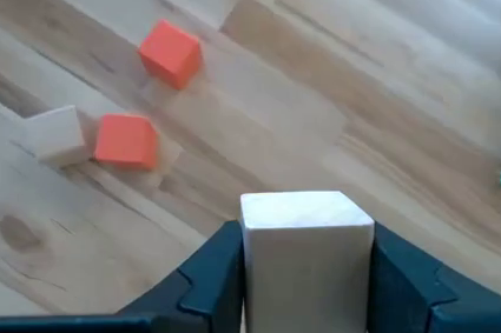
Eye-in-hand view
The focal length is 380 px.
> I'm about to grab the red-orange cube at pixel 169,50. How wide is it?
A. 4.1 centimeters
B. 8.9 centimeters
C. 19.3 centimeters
A
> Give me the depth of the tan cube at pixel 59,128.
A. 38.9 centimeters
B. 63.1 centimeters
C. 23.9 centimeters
C
